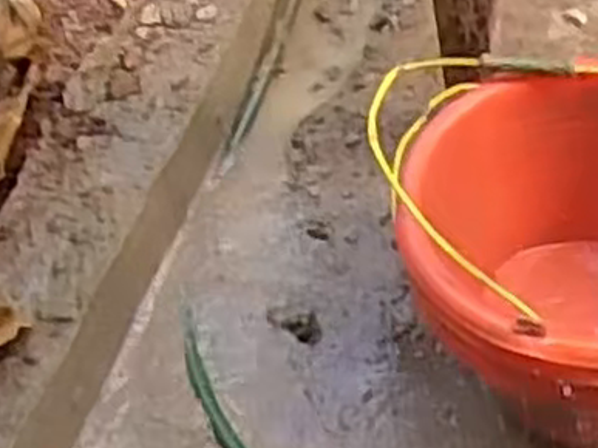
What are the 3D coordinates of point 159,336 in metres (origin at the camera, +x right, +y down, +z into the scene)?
(-0.137, 0.110, 1.112)

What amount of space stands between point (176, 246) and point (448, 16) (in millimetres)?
380

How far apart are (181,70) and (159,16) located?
0.09 m

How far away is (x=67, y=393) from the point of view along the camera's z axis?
1026mm

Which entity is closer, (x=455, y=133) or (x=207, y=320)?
(x=455, y=133)

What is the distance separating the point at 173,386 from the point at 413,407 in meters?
0.23

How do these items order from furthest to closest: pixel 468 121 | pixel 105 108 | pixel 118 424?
pixel 105 108 → pixel 118 424 → pixel 468 121

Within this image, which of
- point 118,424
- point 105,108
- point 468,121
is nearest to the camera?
point 468,121

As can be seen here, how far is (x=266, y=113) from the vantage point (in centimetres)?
128.1

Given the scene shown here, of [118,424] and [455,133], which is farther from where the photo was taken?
[118,424]

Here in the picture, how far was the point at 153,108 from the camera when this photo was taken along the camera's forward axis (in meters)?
1.16

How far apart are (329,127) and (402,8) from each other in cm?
20.6

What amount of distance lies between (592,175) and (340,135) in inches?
12.67

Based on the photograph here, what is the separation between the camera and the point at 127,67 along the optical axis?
3.959 feet

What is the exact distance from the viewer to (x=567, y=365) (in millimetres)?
778

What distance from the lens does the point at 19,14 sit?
3.895ft

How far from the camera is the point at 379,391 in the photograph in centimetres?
105.2

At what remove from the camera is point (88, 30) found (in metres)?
1.27

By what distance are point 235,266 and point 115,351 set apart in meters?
0.16

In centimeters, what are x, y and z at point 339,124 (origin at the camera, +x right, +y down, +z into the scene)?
(4.4, -10.8, 121.7)

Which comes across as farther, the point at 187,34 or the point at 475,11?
the point at 187,34

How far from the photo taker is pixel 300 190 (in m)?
1.20

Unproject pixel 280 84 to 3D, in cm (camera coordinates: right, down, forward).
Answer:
(-2.1, -16.1, 129.7)
